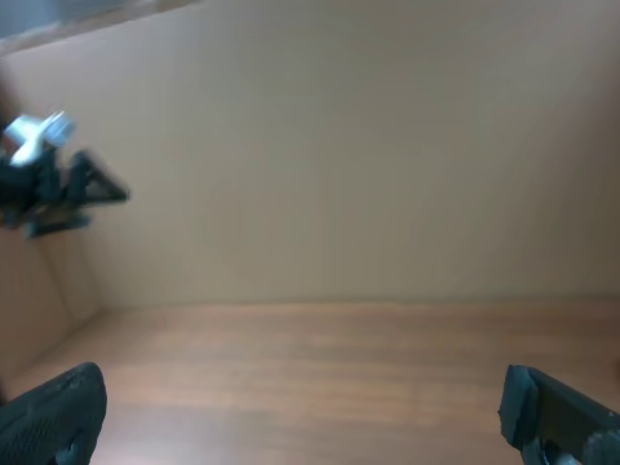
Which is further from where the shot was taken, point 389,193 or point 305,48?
point 389,193

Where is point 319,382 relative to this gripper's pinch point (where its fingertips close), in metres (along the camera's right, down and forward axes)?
(0.019, 0.253, 0.707)

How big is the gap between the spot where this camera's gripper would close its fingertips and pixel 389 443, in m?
0.63

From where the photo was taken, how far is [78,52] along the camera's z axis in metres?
1.03

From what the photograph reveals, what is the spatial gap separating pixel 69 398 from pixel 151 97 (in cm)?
106.6

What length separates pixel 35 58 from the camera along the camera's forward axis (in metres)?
1.07

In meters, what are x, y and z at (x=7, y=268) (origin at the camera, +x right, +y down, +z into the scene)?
(-0.778, 0.091, 1.066)

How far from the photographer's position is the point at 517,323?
0.86 meters

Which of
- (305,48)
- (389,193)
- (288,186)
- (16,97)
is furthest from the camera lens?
(16,97)

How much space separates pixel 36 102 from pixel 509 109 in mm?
1176

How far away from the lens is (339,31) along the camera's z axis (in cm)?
85.3

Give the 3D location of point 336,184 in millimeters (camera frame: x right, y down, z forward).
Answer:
(62, -113, 975)

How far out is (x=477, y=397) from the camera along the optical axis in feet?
2.27

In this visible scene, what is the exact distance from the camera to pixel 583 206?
840 millimetres

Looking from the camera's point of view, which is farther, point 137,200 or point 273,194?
point 137,200

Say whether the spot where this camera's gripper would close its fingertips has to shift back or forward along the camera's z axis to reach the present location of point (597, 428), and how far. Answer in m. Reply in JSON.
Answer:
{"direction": "back", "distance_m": 0.028}

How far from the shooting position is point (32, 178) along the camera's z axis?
448 mm

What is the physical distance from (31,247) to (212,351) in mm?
604

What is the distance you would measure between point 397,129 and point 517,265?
40.1 cm

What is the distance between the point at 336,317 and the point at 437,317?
0.24 metres

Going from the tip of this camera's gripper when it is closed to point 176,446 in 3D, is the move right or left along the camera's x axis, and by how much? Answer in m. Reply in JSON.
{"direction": "left", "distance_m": 0.230}

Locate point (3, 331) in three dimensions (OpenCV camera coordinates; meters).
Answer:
(-0.772, 0.249, 1.044)

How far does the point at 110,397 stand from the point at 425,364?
2.157 ft

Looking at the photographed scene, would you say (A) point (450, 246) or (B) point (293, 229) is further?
(B) point (293, 229)

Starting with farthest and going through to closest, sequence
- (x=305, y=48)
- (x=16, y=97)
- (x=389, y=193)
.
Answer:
(x=16, y=97), (x=389, y=193), (x=305, y=48)

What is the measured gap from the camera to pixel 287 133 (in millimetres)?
962

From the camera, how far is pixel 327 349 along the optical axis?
0.90 m
